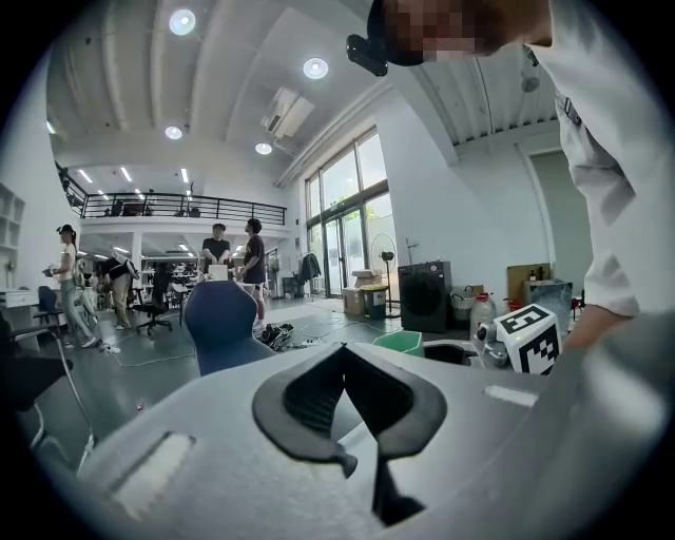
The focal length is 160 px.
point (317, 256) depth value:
504 cm
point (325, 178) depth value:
479 cm
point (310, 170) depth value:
491 cm
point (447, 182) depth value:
206 cm
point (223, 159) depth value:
437 cm
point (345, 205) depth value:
403 cm
